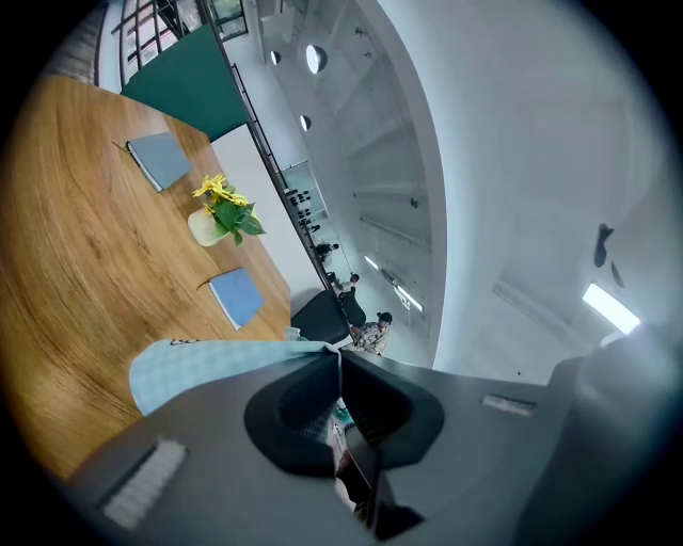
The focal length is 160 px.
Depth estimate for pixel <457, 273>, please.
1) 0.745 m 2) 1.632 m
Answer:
2
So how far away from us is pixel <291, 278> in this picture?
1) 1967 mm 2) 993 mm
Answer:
2
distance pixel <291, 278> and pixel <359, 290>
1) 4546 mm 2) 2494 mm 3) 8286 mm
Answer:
1
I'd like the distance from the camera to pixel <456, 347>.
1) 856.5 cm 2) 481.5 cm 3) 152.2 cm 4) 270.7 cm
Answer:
4
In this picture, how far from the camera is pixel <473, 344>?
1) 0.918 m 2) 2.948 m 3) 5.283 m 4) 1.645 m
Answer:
2
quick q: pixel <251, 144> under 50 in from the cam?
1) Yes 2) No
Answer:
1
